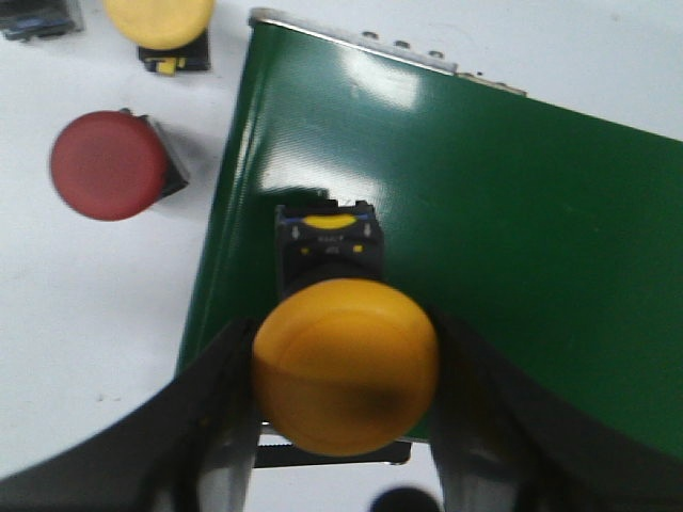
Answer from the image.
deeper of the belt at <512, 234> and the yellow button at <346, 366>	the belt
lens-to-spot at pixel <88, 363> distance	10.4 inches
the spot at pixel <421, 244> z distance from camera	8.4 inches
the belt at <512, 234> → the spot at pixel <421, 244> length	1.6 inches
